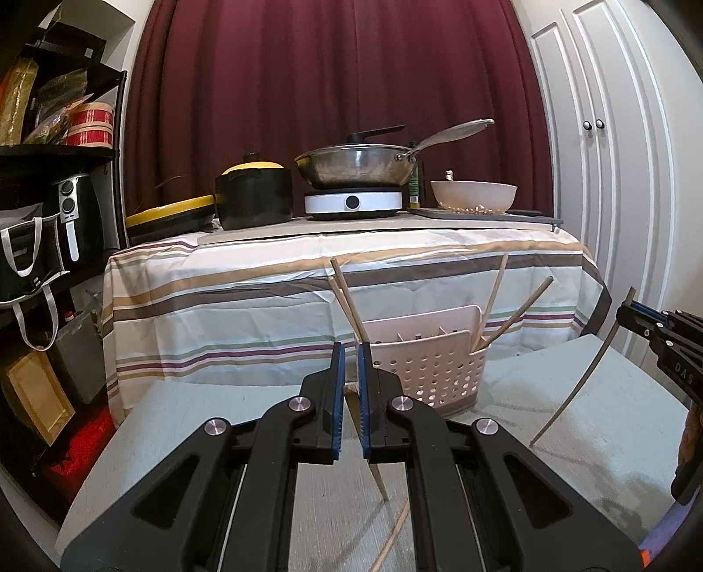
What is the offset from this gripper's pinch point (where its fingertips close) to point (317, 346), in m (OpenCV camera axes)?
(-0.071, 0.092, 0.411)

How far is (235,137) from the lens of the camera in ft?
2.87

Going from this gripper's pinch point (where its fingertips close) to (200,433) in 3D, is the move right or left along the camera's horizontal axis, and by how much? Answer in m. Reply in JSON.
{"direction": "left", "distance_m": 0.040}

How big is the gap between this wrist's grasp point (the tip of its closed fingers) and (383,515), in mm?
233

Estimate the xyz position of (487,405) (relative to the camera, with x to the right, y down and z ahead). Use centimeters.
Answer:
(21.3, 19.1, 35.8)

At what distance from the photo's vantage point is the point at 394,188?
0.63 m

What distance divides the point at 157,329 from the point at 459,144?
3.934 ft

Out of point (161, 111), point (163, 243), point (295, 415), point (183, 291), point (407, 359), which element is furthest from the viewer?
point (161, 111)

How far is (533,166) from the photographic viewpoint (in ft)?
2.65

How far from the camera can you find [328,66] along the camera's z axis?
2.687 feet

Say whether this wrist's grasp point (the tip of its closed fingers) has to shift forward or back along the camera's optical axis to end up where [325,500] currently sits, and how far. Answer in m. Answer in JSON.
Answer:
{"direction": "forward", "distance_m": 0.106}

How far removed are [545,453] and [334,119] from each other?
1.14m

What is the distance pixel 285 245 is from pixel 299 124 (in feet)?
2.06

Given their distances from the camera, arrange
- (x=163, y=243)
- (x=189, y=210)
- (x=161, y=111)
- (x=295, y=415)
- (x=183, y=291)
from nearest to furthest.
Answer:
1. (x=295, y=415)
2. (x=183, y=291)
3. (x=163, y=243)
4. (x=189, y=210)
5. (x=161, y=111)

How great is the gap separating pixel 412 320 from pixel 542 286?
0.603 ft

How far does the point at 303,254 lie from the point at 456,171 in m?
0.80

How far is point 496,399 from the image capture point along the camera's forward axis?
0.37 meters

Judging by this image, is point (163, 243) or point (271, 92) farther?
point (271, 92)

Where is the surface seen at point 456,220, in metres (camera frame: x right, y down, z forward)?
(0.237, -0.145, 0.573)

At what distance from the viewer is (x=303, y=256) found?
1.654ft

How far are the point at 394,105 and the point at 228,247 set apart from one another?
0.82m

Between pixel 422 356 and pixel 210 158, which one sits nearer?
pixel 422 356

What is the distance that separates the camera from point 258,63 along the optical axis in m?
0.78

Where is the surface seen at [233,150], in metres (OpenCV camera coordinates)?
(-0.458, -0.520, 0.887)

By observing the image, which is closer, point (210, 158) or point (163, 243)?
point (163, 243)

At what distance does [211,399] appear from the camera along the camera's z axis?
0.40 m

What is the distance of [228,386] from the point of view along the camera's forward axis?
1.432ft
